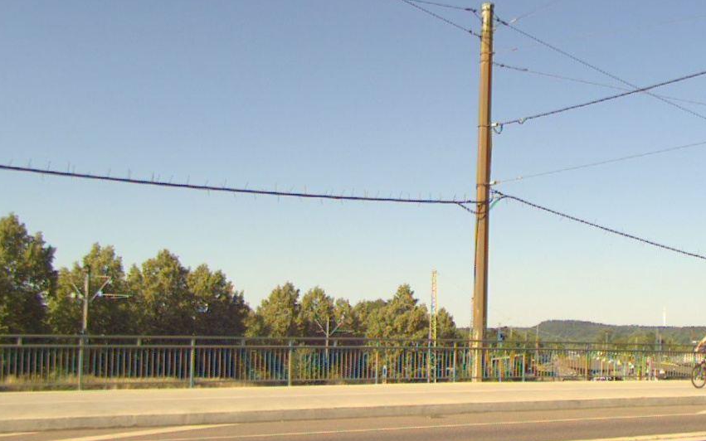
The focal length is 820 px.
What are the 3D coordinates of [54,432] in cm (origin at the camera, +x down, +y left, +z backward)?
(336, 492, -1343)

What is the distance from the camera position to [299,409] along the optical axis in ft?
53.2

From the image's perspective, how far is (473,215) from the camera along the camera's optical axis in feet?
82.8

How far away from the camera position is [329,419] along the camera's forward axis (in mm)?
15467

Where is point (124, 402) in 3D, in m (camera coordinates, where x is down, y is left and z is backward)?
(3.43, 4.45, -15.97)

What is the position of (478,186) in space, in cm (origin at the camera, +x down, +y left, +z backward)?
(-99, -389, -2533)

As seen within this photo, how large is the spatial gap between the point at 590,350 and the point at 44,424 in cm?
1767

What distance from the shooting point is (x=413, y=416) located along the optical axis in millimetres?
15859

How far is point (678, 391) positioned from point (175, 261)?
202ft

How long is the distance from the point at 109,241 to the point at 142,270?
6372mm

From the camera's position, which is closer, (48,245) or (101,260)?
(48,245)

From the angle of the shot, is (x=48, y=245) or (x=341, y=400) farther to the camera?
(x=48, y=245)

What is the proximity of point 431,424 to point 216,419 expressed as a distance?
164 inches

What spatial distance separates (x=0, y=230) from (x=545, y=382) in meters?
47.6

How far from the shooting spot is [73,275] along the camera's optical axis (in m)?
67.7

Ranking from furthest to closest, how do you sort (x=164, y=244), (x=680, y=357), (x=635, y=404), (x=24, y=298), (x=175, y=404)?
(x=164, y=244) → (x=24, y=298) → (x=680, y=357) → (x=635, y=404) → (x=175, y=404)

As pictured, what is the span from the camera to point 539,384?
70.0ft

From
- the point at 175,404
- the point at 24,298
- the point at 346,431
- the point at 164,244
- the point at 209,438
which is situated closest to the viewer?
the point at 209,438

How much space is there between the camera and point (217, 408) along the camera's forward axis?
50.8 feet

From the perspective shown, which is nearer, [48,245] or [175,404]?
[175,404]

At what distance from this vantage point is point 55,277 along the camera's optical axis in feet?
224

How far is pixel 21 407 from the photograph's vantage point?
14887mm

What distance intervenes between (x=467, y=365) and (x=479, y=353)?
51cm
